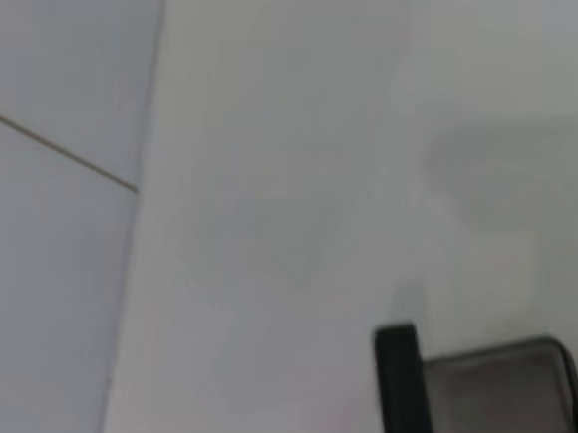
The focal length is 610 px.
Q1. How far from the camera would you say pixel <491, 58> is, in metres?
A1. 0.331 metres.

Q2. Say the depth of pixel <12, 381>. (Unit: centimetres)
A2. 34.8 centimetres.

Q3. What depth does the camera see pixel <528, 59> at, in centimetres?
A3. 31.9 centimetres.

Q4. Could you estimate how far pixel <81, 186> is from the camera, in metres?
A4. 0.402 metres.

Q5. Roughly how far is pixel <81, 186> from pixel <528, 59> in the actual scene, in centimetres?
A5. 28.0 centimetres.

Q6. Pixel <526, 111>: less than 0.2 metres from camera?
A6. No.

